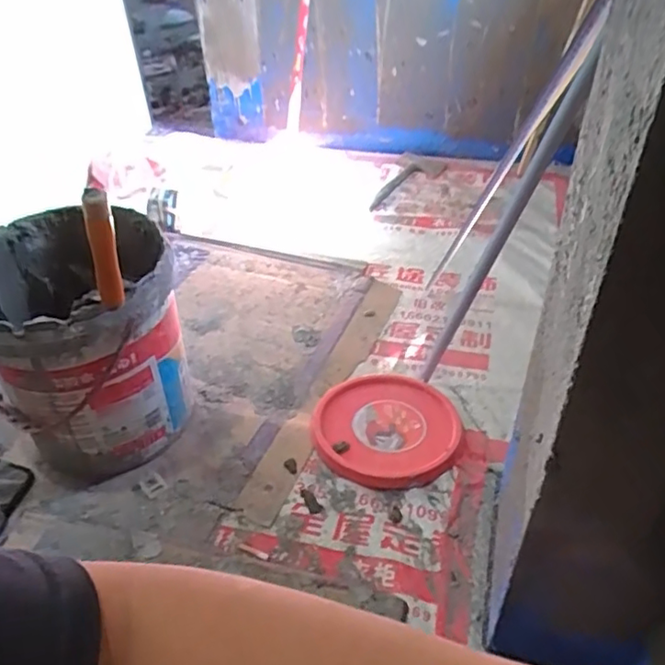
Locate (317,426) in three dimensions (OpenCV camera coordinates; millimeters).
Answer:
(-26, 163, 1082)

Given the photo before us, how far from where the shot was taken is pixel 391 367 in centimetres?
119.1

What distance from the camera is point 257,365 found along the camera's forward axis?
1206mm

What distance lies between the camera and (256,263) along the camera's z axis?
1.434 metres

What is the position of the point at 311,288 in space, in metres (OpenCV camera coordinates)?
(-0.045, -0.094, 1.351)

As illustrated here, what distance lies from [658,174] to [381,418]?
2.564 ft

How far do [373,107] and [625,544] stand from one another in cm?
137.1

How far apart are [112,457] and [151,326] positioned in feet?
0.894

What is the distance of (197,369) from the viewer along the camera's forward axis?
124.7 centimetres

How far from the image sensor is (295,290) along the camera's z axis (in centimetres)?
135.3

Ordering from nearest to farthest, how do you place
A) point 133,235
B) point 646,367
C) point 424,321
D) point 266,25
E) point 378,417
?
point 646,367
point 133,235
point 378,417
point 424,321
point 266,25

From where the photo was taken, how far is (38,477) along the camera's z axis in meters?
1.030

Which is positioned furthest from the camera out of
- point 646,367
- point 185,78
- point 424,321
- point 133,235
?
point 185,78

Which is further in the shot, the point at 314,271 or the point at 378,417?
the point at 314,271

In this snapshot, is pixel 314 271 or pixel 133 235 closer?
pixel 133 235

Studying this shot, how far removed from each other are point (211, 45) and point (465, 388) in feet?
3.004

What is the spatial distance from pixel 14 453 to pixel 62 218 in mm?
408

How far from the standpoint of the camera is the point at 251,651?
272 millimetres

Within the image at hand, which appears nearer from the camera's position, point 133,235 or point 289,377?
point 133,235

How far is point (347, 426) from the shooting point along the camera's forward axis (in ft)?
3.557

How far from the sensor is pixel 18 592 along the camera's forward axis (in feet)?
0.820

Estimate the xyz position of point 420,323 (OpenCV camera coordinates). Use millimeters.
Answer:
(180, -18, 1286)

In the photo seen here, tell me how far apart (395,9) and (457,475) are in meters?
1.077
